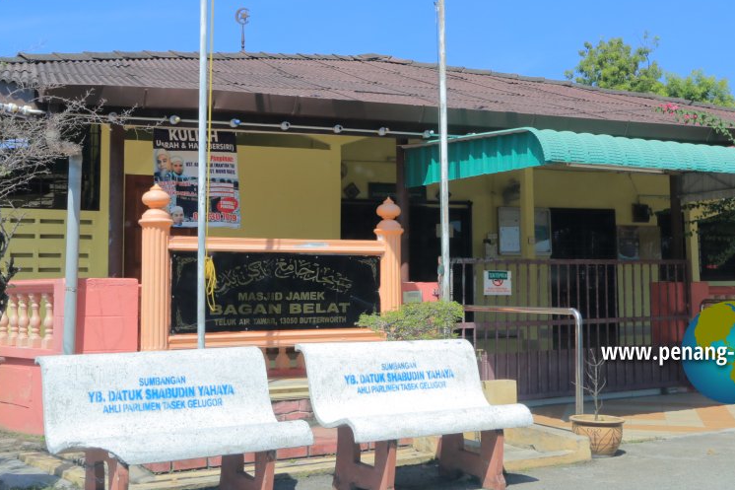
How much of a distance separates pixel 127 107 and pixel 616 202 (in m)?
8.81

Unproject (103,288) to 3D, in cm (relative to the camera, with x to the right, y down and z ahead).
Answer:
(-223, 36, 818)

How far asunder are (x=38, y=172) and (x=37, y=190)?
0.73m

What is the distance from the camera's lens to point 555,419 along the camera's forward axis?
30.9 feet

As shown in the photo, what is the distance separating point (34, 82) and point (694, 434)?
6802 millimetres

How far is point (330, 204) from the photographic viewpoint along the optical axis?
1206cm

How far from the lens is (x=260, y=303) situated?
29.9 ft

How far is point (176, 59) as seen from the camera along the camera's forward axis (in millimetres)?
12065

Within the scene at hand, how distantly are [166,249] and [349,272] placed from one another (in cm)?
199

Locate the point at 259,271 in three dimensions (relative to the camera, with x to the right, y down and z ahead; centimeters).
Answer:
(-102, 25, 912)

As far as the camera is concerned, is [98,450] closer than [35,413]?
Yes

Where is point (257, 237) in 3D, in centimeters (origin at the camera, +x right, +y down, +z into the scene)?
(-130, -9, 1145)

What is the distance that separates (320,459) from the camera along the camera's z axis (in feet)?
25.0

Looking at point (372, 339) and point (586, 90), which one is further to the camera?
point (586, 90)

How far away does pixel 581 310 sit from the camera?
12.4m

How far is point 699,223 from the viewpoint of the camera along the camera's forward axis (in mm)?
12548

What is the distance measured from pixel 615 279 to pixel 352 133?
3.70 m

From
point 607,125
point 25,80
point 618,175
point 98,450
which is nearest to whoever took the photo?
point 98,450

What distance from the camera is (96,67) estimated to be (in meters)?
10.1

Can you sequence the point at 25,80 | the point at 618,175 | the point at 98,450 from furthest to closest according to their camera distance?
the point at 618,175
the point at 25,80
the point at 98,450

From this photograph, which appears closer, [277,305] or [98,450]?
[98,450]

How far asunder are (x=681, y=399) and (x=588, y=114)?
3.59 meters

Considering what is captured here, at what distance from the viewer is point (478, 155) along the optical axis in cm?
913
